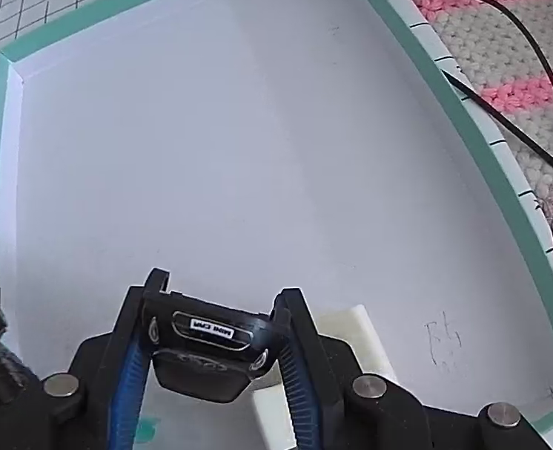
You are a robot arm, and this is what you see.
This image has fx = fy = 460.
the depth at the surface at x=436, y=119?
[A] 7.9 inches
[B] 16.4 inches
A
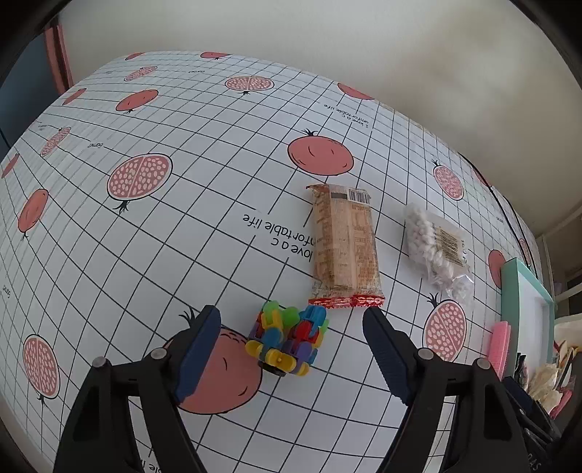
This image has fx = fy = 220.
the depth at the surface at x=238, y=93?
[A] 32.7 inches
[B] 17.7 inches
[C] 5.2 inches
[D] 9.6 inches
D
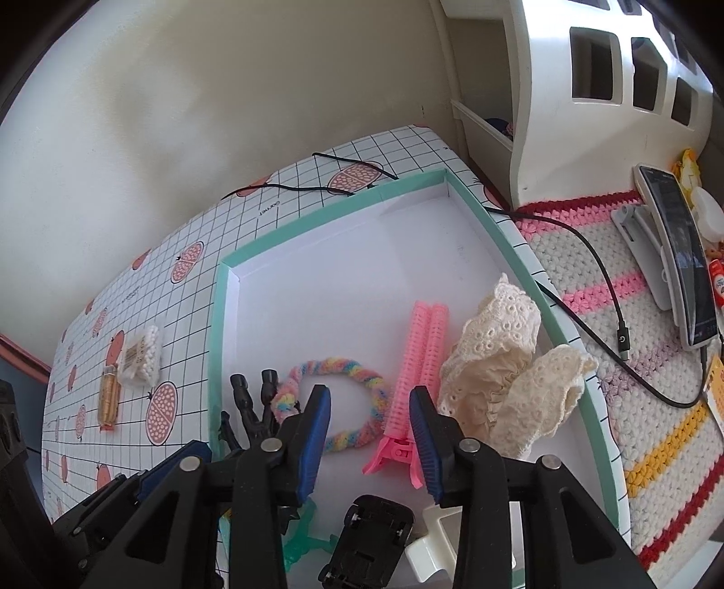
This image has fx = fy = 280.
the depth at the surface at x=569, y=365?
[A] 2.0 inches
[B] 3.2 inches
B
